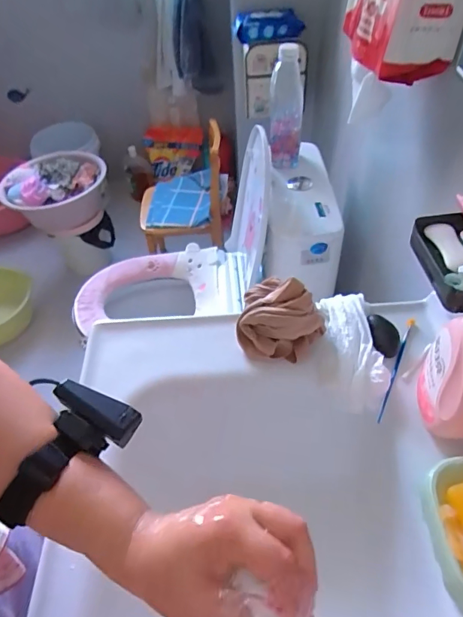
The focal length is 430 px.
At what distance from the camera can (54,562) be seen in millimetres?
412

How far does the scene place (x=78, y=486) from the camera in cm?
31.2

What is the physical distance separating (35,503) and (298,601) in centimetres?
19.1

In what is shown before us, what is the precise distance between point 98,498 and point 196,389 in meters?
0.247

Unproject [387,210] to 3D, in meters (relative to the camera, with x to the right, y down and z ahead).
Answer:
(0.463, -0.292, 1.269)

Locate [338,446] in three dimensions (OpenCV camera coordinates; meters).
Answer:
(0.125, 0.162, 0.503)

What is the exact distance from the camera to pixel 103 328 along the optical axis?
0.610m

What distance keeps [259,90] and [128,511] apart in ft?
4.302

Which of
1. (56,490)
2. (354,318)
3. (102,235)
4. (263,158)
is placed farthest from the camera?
(102,235)

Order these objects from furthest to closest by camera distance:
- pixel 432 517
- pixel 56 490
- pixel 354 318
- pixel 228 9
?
pixel 228 9
pixel 354 318
pixel 432 517
pixel 56 490

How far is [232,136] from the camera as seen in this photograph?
201.0 cm

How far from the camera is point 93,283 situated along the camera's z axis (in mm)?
1350

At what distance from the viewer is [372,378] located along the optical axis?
510 mm

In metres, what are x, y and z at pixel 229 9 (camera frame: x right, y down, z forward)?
(-0.005, -1.034, 1.482)

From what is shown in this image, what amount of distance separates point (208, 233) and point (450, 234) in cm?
137.6

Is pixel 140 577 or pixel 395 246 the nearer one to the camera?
pixel 140 577

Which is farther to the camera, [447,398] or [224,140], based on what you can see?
[224,140]

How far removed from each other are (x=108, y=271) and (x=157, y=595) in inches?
46.80

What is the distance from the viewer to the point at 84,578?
16.46 inches

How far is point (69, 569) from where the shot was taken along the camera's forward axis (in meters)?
0.415

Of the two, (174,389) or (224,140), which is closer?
(174,389)

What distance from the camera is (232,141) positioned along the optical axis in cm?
198.6

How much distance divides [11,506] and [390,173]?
3.828 ft
